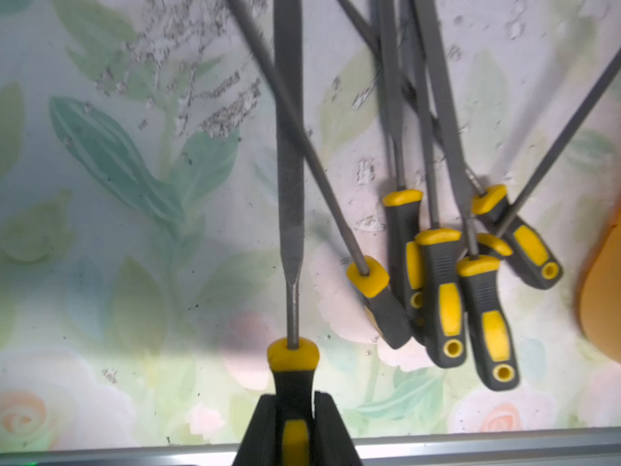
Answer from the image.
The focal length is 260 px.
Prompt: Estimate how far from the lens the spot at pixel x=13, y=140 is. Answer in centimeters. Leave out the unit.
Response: 9.8

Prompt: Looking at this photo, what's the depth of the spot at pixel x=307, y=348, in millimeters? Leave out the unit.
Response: 91

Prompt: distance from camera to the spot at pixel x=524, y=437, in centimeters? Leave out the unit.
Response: 17.6

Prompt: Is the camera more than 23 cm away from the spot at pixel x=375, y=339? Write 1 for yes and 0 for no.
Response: 0

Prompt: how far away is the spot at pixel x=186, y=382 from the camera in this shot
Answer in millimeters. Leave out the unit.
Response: 128

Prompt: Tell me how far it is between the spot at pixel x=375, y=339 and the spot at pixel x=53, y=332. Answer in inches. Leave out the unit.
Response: 6.2

